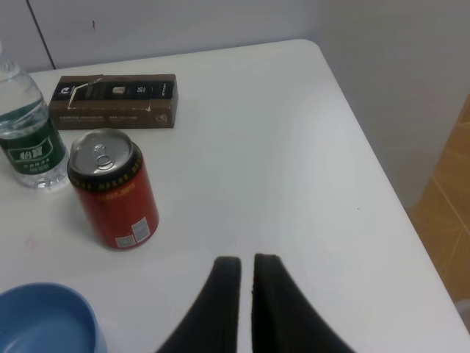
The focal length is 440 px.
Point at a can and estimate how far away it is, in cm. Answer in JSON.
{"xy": [114, 188], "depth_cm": 37.5}
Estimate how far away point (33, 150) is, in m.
0.462
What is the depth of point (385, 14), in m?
0.713
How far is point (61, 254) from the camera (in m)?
0.449
